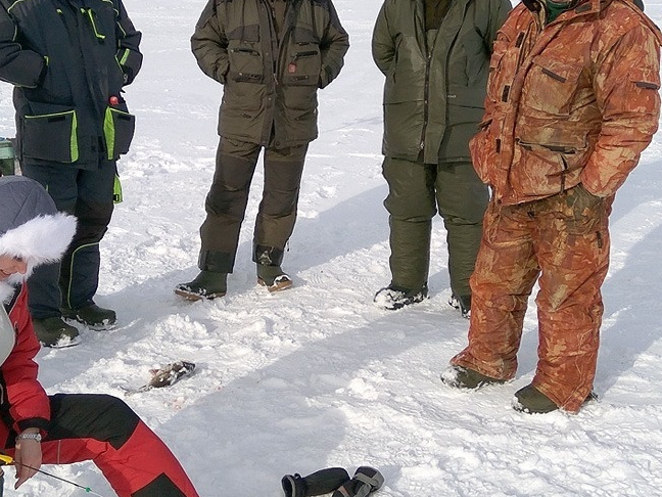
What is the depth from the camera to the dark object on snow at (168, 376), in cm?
377.1
